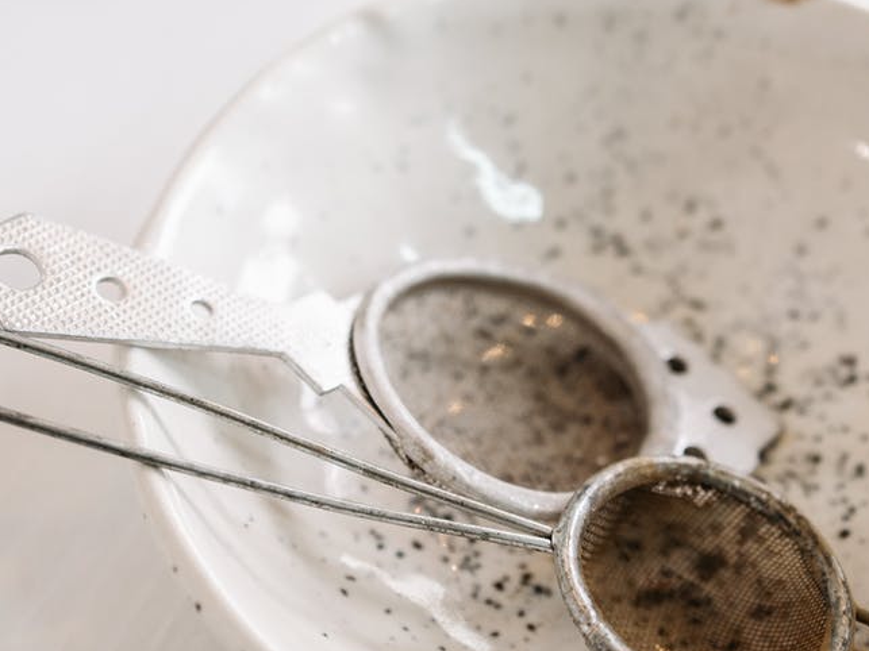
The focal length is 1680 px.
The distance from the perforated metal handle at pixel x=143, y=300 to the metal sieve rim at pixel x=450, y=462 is 0.060m.
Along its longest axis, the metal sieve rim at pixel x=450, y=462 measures 0.061m.
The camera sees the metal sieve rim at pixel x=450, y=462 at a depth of 0.293m.
